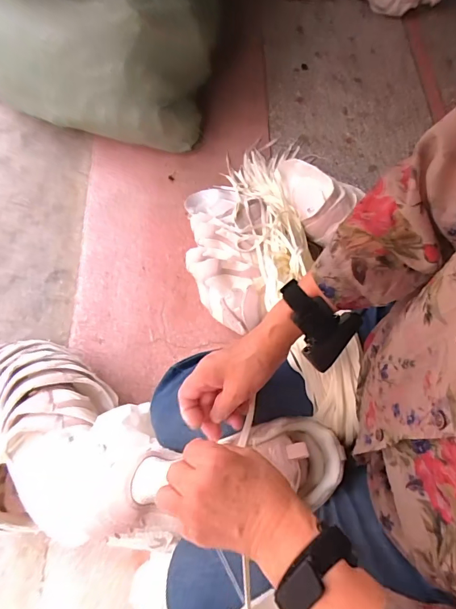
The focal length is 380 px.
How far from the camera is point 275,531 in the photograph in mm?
295

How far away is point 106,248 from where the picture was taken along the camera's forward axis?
1.042m

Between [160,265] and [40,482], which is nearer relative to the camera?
[40,482]

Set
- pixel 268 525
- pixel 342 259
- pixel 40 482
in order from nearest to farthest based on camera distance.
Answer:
pixel 268 525 → pixel 342 259 → pixel 40 482

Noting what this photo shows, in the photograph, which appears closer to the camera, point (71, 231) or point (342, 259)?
point (342, 259)

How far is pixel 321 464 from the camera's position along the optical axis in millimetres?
458

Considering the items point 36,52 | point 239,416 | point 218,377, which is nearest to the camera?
point 218,377

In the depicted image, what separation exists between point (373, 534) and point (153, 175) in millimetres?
1006

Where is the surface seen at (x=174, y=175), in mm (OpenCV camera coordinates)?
(-138, -376, 1095)

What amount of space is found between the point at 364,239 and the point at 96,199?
933mm

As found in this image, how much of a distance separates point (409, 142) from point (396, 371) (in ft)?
3.436

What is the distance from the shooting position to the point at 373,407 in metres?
0.359

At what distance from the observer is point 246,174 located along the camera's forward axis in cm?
106.2

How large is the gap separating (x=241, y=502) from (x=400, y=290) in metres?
0.226

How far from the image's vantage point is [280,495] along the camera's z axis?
0.307m

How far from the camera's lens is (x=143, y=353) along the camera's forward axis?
94.6 centimetres

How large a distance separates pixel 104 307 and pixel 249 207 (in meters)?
0.428

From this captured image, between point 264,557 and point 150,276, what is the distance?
79.5cm

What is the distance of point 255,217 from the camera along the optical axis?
87.4 centimetres

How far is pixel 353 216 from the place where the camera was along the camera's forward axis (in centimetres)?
33.6

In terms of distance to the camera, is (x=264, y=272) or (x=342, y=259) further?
(x=264, y=272)

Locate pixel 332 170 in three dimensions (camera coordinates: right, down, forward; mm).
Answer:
(324, -410, 1070)

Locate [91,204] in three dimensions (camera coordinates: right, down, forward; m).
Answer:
(-0.352, -0.283, 1.101)
